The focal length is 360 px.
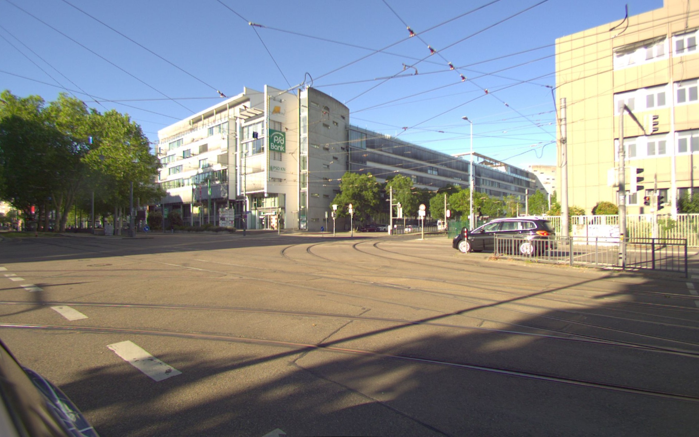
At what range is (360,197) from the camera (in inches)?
2523

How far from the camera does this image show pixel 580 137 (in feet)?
129

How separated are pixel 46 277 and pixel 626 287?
1699 centimetres

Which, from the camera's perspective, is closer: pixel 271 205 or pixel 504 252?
pixel 504 252

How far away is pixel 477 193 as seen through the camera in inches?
1464

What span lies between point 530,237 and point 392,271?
5.14 meters

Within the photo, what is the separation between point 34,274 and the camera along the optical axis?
1275cm

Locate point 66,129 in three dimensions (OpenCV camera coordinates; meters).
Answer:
(-43.82, -13.43, 57.37)

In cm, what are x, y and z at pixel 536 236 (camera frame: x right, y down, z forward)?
(673, 66, 1268)

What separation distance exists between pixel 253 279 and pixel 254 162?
5839cm

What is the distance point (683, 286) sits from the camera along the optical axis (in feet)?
28.5

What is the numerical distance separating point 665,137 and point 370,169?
50568mm

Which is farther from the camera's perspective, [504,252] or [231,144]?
[231,144]

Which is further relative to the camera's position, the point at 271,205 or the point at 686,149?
the point at 271,205

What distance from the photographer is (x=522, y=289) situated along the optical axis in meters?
8.52

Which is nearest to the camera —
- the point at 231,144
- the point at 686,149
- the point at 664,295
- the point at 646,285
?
the point at 664,295

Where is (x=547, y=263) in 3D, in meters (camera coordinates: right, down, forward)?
(7.27, 1.60, 13.00)

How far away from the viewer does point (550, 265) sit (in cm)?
1225

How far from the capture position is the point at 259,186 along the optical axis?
65.3 metres

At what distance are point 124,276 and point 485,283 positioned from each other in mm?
10965

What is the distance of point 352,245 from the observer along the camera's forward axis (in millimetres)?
26981

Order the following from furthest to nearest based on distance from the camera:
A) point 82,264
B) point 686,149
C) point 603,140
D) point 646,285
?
point 603,140 > point 686,149 > point 82,264 > point 646,285

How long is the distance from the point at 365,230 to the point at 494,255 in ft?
180
